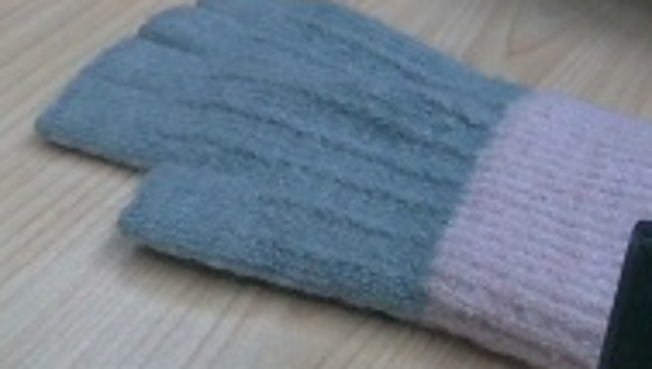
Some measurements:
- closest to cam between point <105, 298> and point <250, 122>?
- Point <105, 298>
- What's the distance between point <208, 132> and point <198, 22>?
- 0.050 meters
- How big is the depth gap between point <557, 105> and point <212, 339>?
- 0.050 meters
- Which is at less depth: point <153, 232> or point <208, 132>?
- Point <153, 232>
